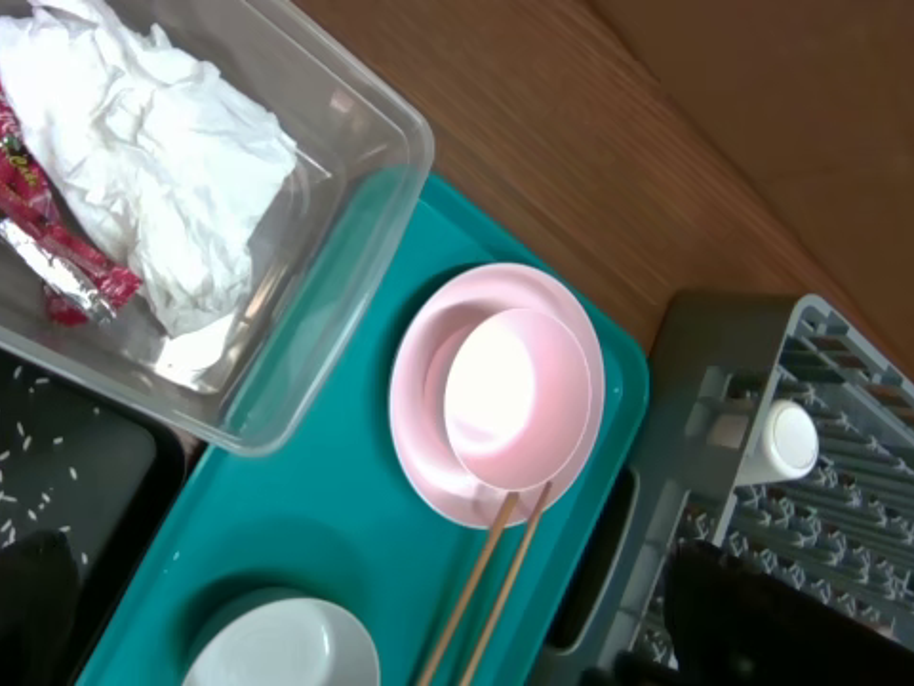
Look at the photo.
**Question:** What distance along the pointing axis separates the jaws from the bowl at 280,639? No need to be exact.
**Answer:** Estimated 19 cm.

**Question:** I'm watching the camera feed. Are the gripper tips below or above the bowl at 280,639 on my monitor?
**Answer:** In the frame, the gripper tips are above the bowl at 280,639.

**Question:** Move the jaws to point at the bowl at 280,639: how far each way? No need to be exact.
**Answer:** Roughly 6 cm left and 26 cm down.

